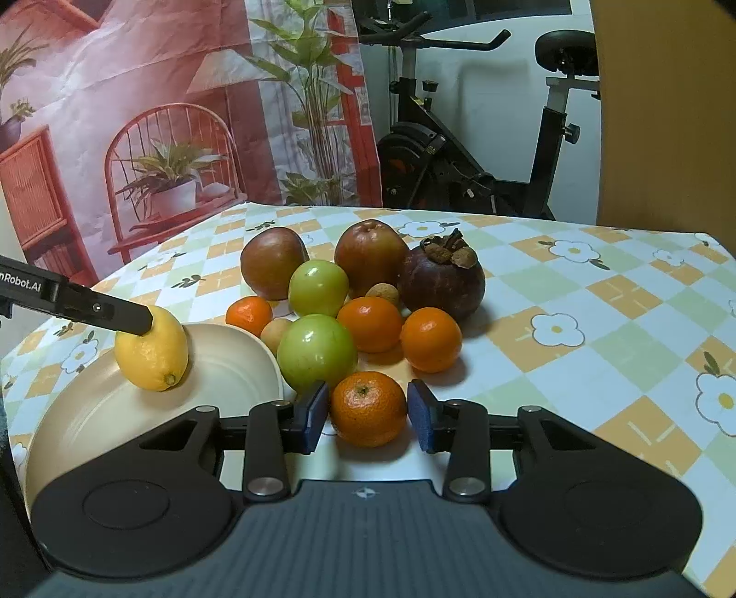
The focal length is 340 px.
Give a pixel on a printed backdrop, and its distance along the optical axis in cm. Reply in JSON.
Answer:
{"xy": [137, 115], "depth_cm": 65.5}

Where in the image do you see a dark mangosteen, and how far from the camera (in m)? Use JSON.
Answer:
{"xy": [441, 280], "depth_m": 0.204}

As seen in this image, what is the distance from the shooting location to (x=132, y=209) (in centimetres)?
75.4

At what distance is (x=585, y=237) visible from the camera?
33.1cm

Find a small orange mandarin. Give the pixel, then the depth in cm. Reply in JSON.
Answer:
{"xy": [368, 409], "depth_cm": 12.8}

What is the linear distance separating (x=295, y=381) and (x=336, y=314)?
0.078m

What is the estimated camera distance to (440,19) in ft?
3.452

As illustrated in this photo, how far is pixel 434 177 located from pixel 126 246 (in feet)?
3.188

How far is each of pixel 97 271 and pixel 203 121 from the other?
50.9cm

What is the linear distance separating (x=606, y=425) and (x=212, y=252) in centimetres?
46.6

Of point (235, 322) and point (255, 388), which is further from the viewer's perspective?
point (235, 322)

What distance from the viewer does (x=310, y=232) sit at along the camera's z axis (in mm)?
431

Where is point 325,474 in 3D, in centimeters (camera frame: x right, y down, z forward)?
(-1.9, 7.7, 14.8)

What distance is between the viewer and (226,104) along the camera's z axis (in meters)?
0.787

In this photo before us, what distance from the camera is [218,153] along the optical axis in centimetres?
83.8

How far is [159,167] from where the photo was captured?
2.482 ft

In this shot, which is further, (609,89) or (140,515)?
(609,89)

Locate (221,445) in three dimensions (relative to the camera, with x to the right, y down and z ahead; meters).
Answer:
(-0.040, 0.038, 0.085)

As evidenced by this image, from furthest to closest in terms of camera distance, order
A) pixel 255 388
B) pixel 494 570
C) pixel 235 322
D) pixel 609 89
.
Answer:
pixel 609 89, pixel 235 322, pixel 255 388, pixel 494 570

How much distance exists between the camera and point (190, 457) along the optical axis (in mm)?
62

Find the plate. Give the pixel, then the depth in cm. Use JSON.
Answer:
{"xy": [221, 368], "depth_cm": 21.3}
